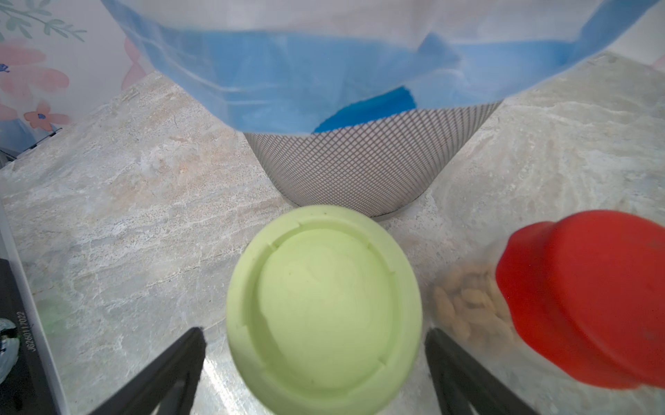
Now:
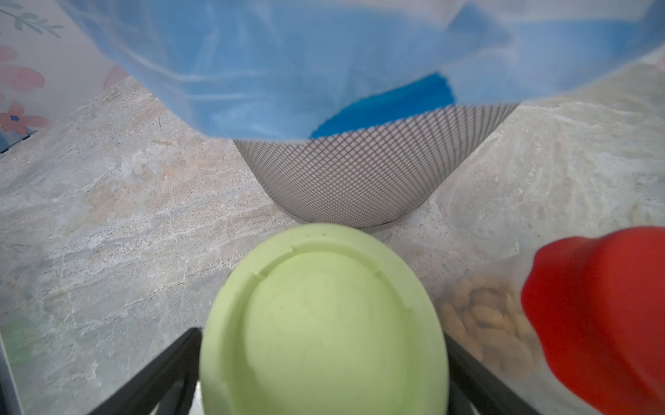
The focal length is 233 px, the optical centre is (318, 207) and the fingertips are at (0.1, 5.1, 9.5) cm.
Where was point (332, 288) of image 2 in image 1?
[330, 255]
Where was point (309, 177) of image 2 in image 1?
[314, 168]
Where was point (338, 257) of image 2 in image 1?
[336, 233]
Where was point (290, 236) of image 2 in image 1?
[297, 215]
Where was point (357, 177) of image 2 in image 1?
[355, 168]
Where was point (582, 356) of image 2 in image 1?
[540, 319]
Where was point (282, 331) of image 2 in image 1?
[290, 288]
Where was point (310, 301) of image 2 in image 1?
[313, 265]
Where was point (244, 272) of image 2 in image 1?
[260, 242]
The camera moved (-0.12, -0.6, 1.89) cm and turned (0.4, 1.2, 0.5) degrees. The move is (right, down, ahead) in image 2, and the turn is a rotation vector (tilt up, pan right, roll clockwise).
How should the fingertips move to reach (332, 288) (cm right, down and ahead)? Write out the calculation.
Match in image 1: (330, 255)
Lens distortion: small
Corrected for the turn = (330, 255) rotated by (-0.4, -1.2, -0.5) degrees = (326, 257)
Disparity in y = 257 - 288 = -31 px
Pixels from centre = 257 - 207 = 50 px
Depth = (focal length * move down - pixels from centre * move ahead) / disparity = (233 * (-0.6) - 50 * 1.89) / (-31) = (-139.8 - 94.5) / (-31) = -234.3 / (-31) = 7.6 cm
Right of the camera: about 0.5 cm
Down from the camera: about 2.4 cm
Offset = (right, down, depth) - fingertips = (0.5, 2.4, 7.6) - (0.1, 5.1, 9.5) = (0.4, -2.7, -1.9) cm
Would the fingertips close on that exact spot? no
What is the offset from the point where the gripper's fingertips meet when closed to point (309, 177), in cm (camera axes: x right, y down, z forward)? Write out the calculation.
Match in image 1: (314, 168)
Lens distortion: small
Corrected for the turn = (314, 168) rotated by (-0.4, -1.2, -0.5) degrees = (309, 170)
Disparity in y = 170 - 177 = -7 px, too small to triangulate
Depth by eye: about 13.8 cm
Right of the camera = (x - centre x) * depth / focal length = (309 - 318) * 13.8 / 233 = -0.5 cm
Down from the camera = (y - centre y) * depth / focal length = (177 - 207) * 13.8 / 233 = -1.8 cm
Offset = (right, down, depth) - fingertips = (-0.5, -1.8, 13.8) - (0.1, 5.1, 9.5) = (-0.6, -6.9, 4.3) cm
Would the fingertips close on that exact spot? no
